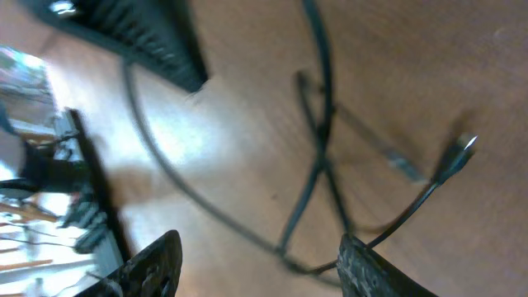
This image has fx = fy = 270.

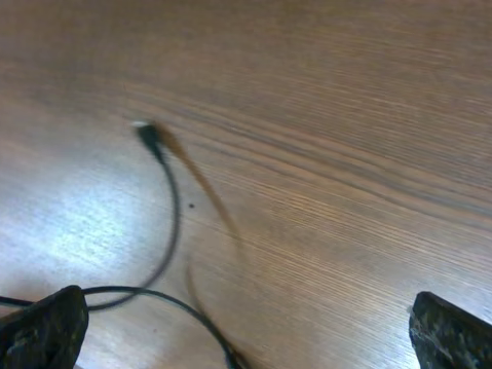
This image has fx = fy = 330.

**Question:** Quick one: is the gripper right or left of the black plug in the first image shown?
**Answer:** Left.

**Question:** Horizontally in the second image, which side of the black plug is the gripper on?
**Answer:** Right.

